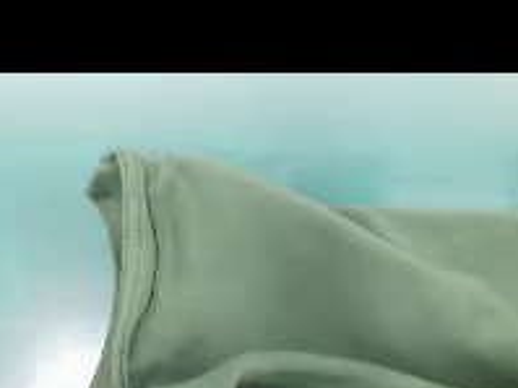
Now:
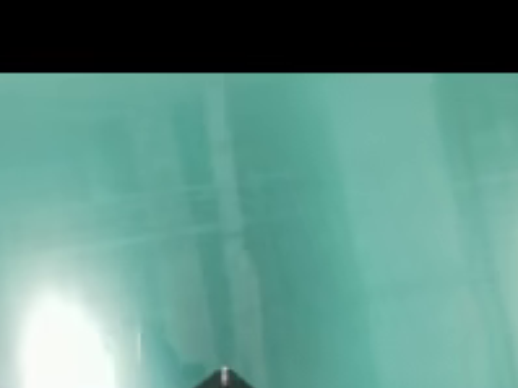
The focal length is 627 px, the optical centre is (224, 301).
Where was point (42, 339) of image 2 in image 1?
out of view
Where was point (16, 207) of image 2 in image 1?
out of view
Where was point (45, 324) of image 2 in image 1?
out of view
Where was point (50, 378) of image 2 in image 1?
out of view
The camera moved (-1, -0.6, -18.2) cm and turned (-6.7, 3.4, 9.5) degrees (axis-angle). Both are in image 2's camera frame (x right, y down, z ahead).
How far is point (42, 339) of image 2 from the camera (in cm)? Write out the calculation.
Same point in image 1: out of view, so can't triangulate
Depth ≈ 45.3 cm
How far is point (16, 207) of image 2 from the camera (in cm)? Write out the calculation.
Same point in image 1: out of view, so can't triangulate
Depth ≈ 45.7 cm
